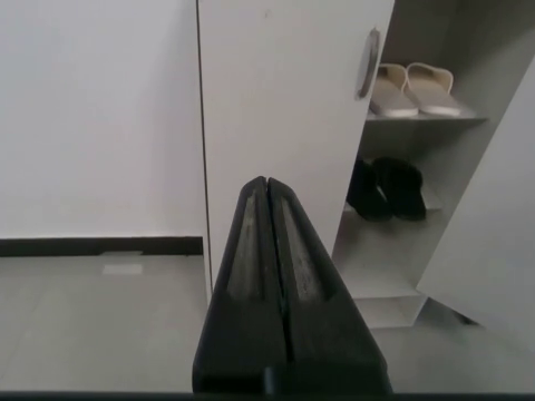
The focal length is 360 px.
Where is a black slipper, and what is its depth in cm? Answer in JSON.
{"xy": [398, 174], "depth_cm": 77.6}
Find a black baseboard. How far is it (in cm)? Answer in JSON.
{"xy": [153, 245], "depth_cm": 102.8}
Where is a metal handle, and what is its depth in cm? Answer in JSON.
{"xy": [373, 38], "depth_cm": 44.3}
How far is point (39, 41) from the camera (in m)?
0.693
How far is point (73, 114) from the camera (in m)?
0.785
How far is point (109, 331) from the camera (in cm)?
86.1
